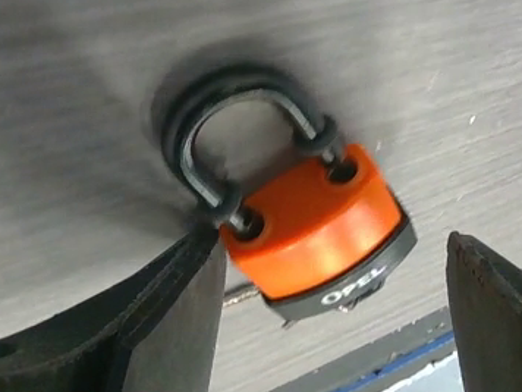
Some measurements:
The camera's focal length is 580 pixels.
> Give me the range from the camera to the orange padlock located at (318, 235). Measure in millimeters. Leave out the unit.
136
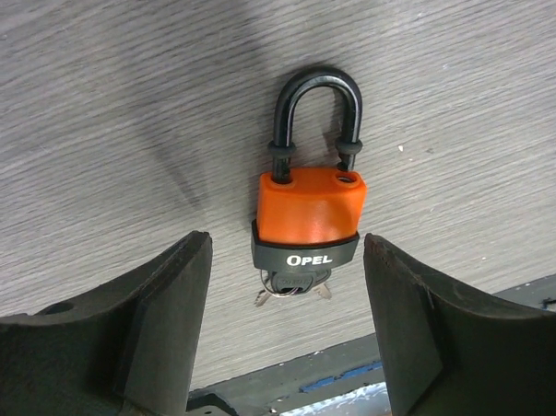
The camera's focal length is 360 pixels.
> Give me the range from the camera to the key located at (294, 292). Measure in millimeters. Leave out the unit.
178
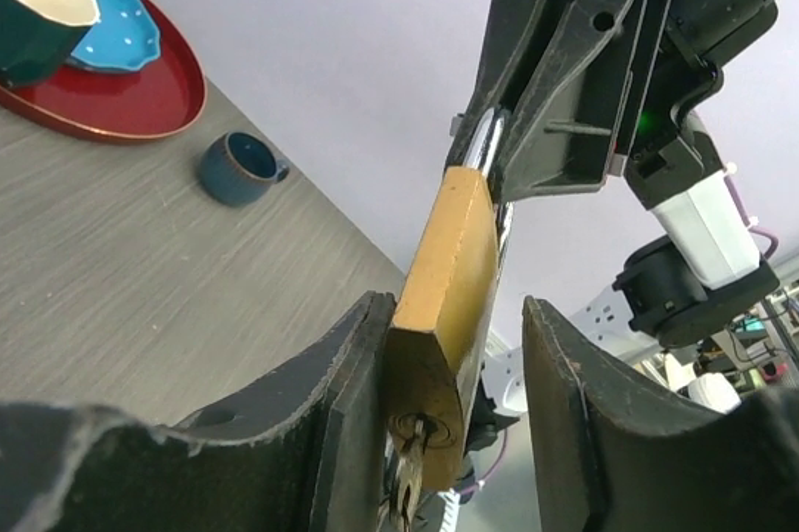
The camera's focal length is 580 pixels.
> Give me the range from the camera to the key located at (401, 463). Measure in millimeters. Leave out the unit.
149
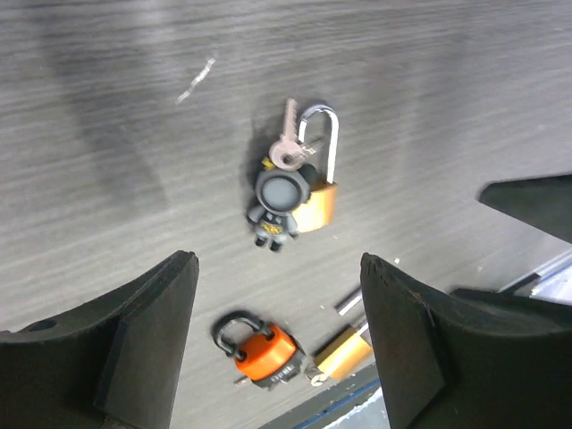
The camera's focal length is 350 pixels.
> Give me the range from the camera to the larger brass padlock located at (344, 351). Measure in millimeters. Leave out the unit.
340
